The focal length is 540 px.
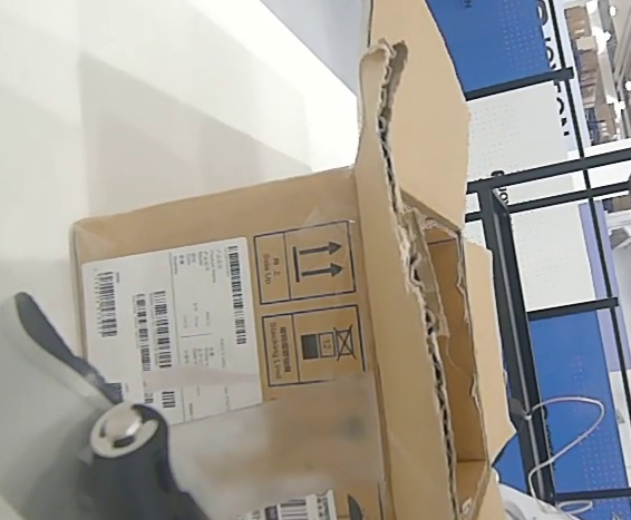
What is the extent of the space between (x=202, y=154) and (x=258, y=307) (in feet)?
0.678

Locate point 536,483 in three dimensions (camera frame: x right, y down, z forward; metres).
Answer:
(0.454, 0.471, 1.034)

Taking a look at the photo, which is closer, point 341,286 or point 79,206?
point 341,286

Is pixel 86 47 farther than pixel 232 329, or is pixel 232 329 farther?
pixel 86 47

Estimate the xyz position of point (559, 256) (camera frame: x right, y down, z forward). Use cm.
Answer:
(140.1, -2.3, 290.9)

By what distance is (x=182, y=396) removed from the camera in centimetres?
26.3

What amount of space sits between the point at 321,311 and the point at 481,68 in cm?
335.4

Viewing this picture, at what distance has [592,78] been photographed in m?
4.714

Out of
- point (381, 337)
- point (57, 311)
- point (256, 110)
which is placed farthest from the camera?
point (256, 110)

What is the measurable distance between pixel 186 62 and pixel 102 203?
15.6 cm

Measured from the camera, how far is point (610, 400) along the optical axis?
8.978ft

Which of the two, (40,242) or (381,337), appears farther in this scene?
(40,242)

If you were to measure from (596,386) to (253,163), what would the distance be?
114.64 inches

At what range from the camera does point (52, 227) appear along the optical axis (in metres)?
0.294

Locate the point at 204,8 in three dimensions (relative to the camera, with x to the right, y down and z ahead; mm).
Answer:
(-89, -205, 464)

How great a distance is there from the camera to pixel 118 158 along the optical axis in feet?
1.135

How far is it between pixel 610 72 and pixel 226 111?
17.621ft

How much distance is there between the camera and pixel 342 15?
3.011m

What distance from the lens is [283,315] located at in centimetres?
24.8

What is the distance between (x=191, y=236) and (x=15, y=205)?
8.1 cm

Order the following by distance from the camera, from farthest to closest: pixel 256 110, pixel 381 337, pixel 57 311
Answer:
pixel 256 110
pixel 57 311
pixel 381 337

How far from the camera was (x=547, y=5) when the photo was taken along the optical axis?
304.7cm

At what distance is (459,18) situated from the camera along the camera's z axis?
3.259 m
